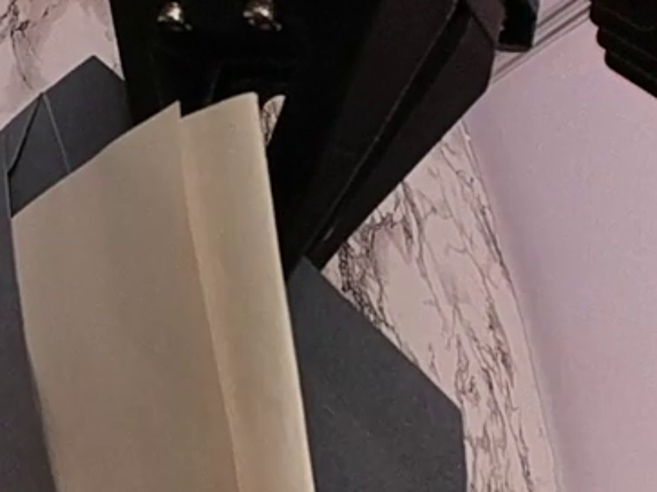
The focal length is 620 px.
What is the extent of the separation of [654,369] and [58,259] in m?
0.67

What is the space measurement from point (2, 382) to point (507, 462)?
52.0 centimetres

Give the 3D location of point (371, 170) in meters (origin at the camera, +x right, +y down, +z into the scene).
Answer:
(0.008, -0.013, 0.106)

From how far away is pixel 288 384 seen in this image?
3.31 inches

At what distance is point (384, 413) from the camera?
9.4 cm

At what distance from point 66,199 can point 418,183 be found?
581mm

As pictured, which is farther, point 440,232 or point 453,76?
point 440,232

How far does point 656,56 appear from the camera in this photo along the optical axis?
81 millimetres

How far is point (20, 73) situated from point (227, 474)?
1.114 ft

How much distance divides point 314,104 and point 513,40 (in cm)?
7.4

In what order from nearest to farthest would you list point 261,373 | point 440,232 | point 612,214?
point 261,373 → point 440,232 → point 612,214

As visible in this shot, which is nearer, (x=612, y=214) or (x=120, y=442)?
(x=120, y=442)

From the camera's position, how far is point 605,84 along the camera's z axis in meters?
0.77

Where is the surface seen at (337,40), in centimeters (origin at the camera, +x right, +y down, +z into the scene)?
(0.2, -3.0, 8.9)

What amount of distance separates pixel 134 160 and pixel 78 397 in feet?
0.15

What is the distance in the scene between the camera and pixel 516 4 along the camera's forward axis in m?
0.13

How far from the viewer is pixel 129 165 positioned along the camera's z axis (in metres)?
0.10

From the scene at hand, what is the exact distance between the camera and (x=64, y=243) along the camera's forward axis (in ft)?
0.36

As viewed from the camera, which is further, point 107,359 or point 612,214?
point 612,214

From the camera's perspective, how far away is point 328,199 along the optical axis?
0.326 feet

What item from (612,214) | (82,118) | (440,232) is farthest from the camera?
(612,214)

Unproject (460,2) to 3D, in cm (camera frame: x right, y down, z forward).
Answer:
(2.4, -4.2, 10.2)

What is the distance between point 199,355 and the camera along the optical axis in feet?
0.28
